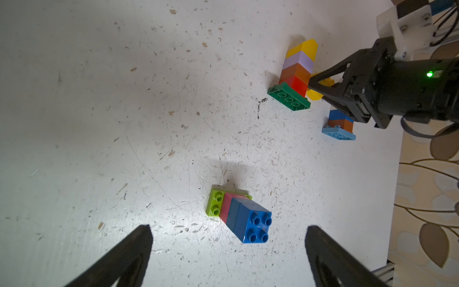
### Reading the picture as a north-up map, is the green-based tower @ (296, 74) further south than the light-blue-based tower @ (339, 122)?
No.

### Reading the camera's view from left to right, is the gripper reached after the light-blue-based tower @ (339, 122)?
No.

